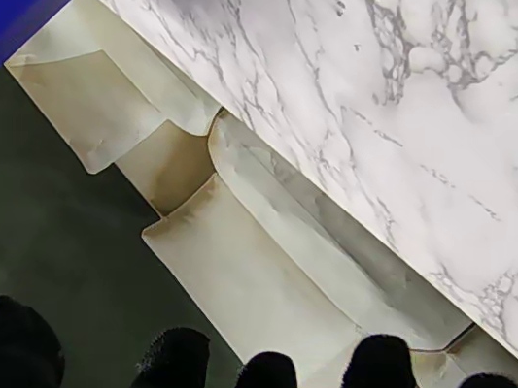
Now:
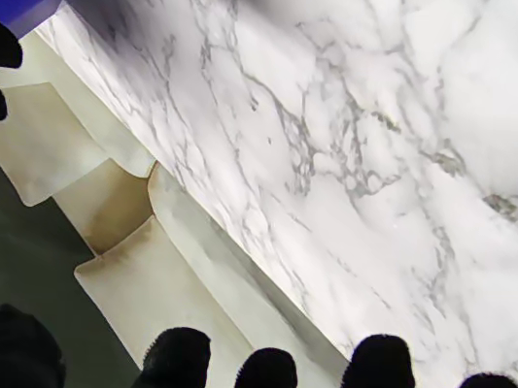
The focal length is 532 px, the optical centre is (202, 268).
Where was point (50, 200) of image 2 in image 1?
[112, 166]
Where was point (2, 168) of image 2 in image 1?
[63, 138]
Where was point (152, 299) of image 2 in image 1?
[220, 255]
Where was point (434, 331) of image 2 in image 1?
out of view
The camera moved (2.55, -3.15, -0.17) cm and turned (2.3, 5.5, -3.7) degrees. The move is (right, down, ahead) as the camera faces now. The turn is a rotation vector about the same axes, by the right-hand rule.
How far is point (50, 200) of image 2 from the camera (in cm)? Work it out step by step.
Match in image 1: (112, 166)
Lens distortion: small
Corrected for the turn = (112, 166) rotated by (-2.3, -5.5, 3.7) degrees = (66, 179)
Parallax in y = 179 − 200 = -21 px
Pixels from centre = 179 − 268 = -89 px
Depth = (focal length × move down − pixels from centre × move ahead) ÷ parallax = (532 × (-3.15) − (-89) × (-0.17)) ÷ (-21) = (-1675.8 − 15.13) ÷ (-21) = -1690.93 ÷ (-21) = 80.5 cm
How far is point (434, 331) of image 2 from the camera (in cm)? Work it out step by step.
Match in image 1: out of view, so can't triangulate
Depth ≈ 29.3 cm
